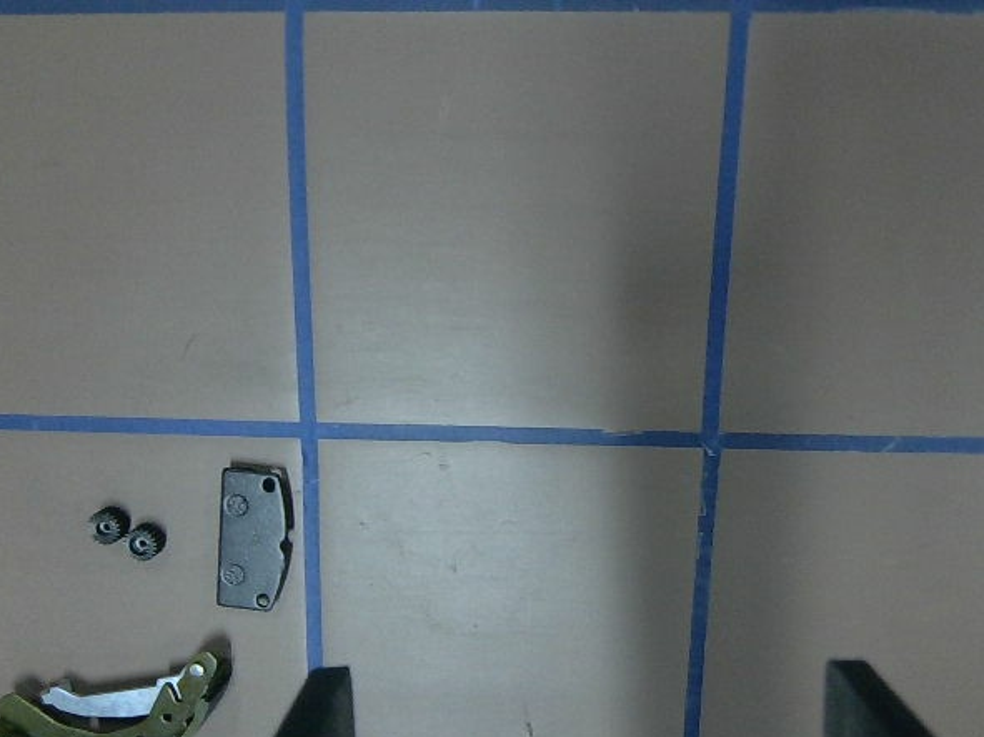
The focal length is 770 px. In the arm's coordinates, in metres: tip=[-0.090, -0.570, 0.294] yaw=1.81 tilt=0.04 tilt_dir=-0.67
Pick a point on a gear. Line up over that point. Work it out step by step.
Gear: at (110, 523)
Where the gripper would land: (566, 427)
Error right in the picture ≈ -0.280 m
Error up in the picture ≈ -0.054 m
Picture right, in the arm's axes = (cos(yaw), sin(yaw)) = (cos(1.81), sin(1.81)) = (-0.237, 0.972)
Picture up, in the arm's axes = (-sin(yaw), cos(yaw)) = (-0.972, -0.237)
Move = error right × picture right + error up × picture up = -0.280 × (-0.237, 0.972) + (-0.054) × (-0.972, -0.237) = (0.119, -0.259) m
New position = tip + move = (-0.090, -0.570) + (0.119, -0.259) = (0.029, -0.829) m
Length of the move = √(0.119² + (-0.259)²) = 0.285 m
Lined up before moving (within 0.02 m)? 0.285 ≥ 0.02, so no
